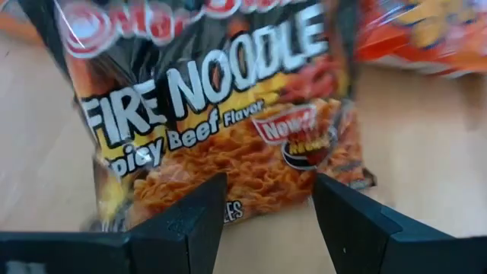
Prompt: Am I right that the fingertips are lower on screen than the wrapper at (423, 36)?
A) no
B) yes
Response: B

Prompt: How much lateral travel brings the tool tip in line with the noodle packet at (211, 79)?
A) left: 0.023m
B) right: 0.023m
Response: A

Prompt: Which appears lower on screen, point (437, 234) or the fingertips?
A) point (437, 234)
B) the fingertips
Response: A

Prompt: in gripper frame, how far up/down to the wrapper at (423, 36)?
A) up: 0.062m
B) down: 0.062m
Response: A

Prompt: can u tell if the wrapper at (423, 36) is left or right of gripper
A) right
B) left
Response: A

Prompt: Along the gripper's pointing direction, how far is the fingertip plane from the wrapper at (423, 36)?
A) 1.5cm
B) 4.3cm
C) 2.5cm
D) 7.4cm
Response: B

